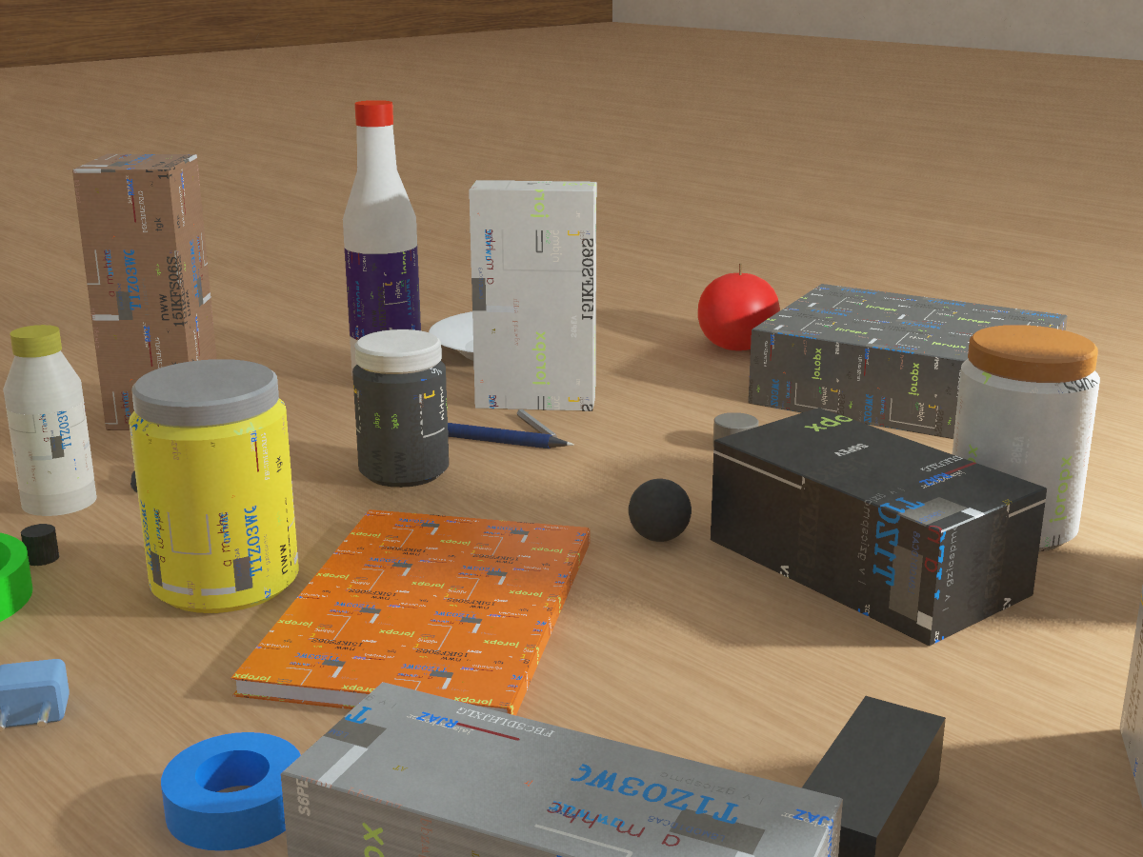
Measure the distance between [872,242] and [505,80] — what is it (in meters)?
1.790

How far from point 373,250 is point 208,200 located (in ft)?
2.897

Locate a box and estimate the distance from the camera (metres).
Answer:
[533, 294], 1.062 metres

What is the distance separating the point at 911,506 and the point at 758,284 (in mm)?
499

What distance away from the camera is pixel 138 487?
0.769m

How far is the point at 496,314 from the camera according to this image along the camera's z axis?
1070 mm

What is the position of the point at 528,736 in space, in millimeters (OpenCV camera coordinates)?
(-17, 121, 537)

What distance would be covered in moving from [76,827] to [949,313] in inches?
31.29

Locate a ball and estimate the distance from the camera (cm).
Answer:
(659,509), 84.4 cm

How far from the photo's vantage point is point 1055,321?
43.56 inches

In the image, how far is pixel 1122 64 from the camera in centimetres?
358.2

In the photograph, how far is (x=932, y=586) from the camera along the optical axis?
0.731m

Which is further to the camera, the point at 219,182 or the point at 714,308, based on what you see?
the point at 219,182

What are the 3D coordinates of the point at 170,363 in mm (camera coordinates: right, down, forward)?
(-302, -49, 1032)

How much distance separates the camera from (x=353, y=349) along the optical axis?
3.768ft

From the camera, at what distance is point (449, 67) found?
11.611ft

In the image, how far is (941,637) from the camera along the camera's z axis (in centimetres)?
74.7

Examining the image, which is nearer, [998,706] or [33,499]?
[998,706]

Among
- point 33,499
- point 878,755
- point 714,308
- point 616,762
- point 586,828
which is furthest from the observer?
point 714,308
